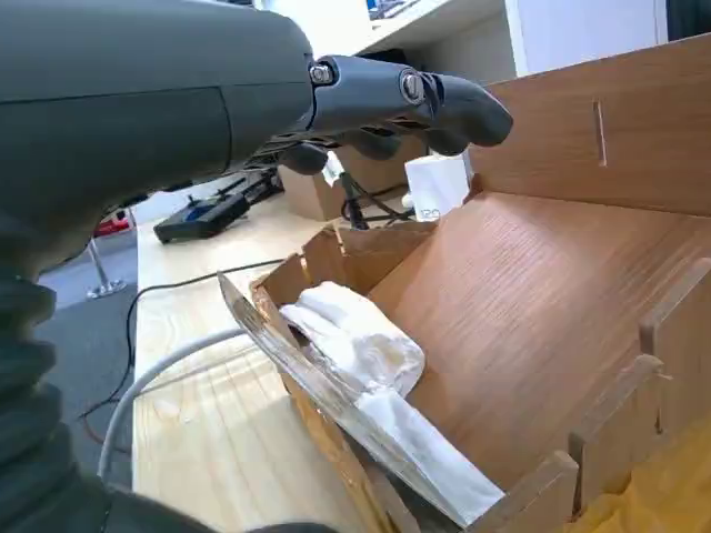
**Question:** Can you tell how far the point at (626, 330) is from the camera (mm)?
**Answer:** 138 millimetres.

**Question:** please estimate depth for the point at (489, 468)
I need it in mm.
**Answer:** 133 millimetres.

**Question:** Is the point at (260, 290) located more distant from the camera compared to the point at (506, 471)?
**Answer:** Yes.

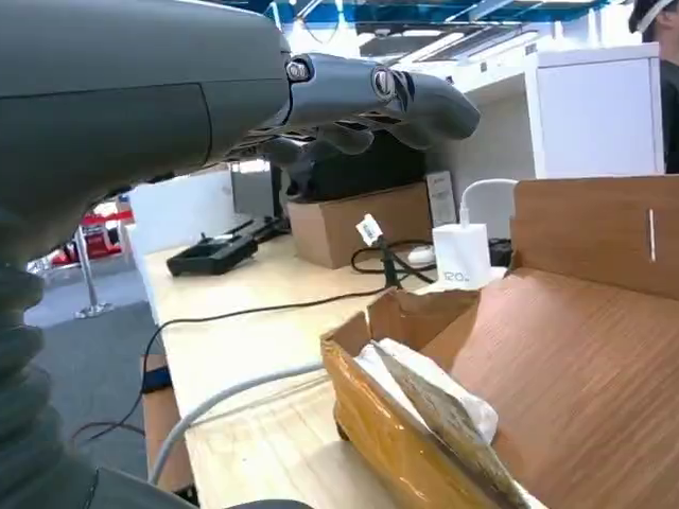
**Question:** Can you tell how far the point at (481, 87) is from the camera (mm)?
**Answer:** 520 millimetres.

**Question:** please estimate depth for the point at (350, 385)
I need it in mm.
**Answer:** 229 millimetres.

